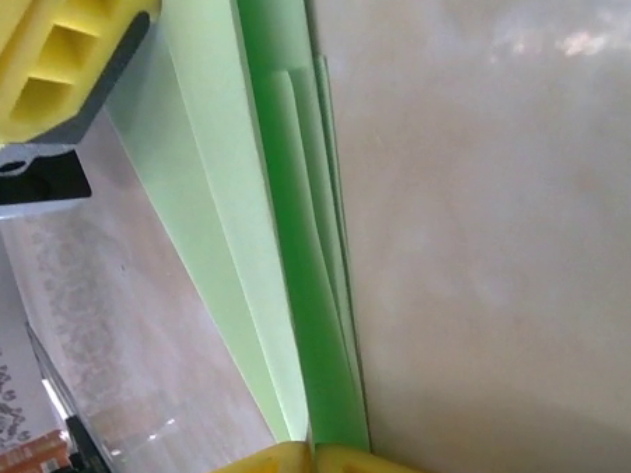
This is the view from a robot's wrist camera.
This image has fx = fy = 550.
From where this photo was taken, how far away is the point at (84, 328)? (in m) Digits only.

0.296

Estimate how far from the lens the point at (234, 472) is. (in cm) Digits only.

7.7

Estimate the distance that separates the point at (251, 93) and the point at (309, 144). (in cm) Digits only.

1.5

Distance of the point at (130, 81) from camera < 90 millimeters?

No

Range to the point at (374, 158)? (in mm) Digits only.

69

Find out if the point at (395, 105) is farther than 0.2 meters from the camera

No

